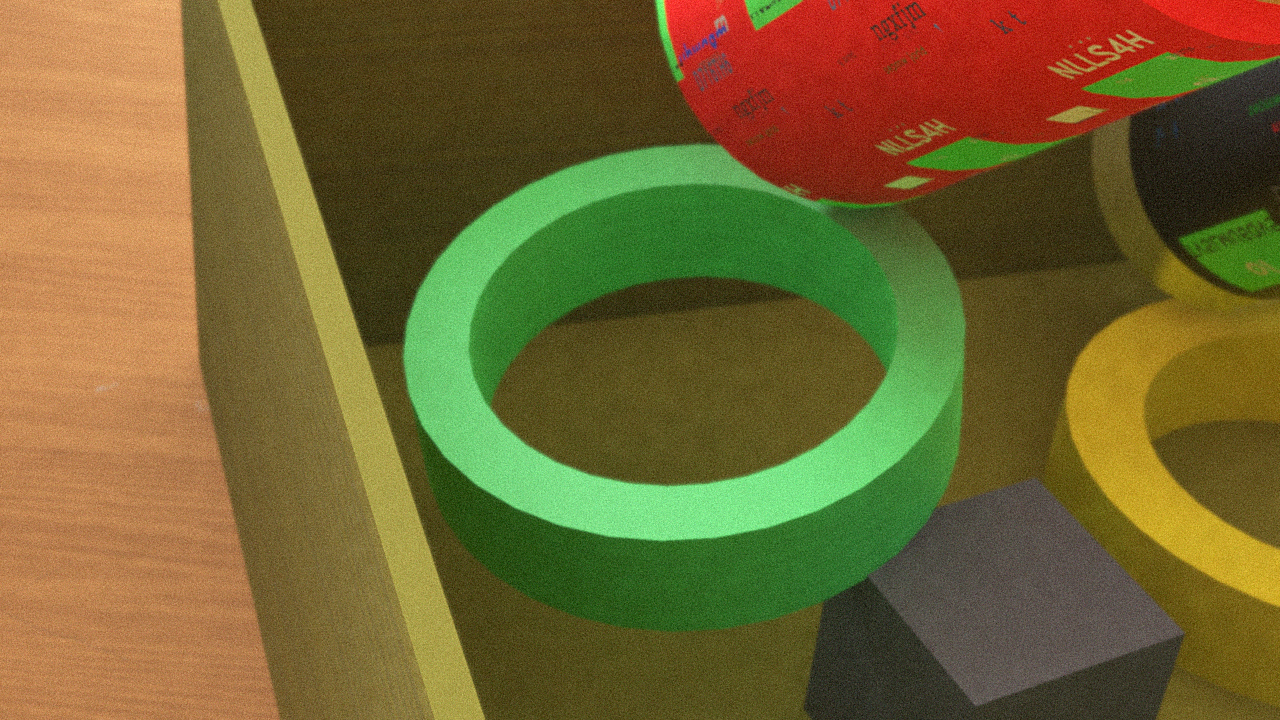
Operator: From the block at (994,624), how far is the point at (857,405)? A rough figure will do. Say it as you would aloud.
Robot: Twelve centimetres.
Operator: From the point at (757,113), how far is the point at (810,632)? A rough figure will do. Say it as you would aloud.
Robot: Eleven centimetres.
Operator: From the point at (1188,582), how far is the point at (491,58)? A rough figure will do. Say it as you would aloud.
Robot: Seventeen centimetres.
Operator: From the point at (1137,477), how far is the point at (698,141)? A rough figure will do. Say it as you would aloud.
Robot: Twelve centimetres.
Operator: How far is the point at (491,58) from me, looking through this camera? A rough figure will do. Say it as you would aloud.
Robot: Forty-three centimetres.
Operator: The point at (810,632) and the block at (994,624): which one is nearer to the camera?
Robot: The block at (994,624).
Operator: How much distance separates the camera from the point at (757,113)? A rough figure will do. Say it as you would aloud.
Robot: Thirty-six centimetres.
